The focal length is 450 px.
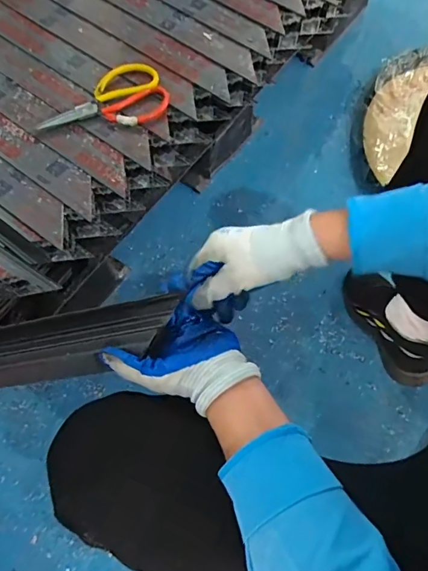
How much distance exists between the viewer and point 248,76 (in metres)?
0.715

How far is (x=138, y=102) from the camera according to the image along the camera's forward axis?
0.678m

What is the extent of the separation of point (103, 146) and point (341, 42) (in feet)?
2.381

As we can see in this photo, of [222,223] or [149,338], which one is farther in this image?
[222,223]

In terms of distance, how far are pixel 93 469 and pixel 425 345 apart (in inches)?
20.37

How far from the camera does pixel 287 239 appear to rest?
41.0 centimetres

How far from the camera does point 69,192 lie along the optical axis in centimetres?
62.9

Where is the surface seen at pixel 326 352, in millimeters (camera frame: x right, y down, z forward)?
(205, 122, 816)

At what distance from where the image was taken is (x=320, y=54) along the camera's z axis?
1.068 meters

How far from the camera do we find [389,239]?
38.2 centimetres

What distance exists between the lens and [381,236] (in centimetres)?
38.4

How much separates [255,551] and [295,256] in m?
0.236

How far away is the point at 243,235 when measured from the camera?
1.406 ft

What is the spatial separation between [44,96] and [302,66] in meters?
0.633

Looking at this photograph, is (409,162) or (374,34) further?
(374,34)

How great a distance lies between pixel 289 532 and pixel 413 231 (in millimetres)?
250

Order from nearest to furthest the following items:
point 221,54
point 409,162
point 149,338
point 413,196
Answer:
1. point 413,196
2. point 149,338
3. point 409,162
4. point 221,54

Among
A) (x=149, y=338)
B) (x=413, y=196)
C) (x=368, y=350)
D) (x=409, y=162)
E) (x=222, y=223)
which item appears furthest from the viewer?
(x=222, y=223)

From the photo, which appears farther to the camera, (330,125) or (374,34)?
(374,34)

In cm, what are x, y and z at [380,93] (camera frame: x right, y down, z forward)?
(35.8, -41.3, 96.7)

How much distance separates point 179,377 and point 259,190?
630 mm

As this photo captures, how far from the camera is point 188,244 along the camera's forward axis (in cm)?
90.1

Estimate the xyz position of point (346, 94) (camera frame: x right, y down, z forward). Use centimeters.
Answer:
(30.6, -44.1, 103.7)
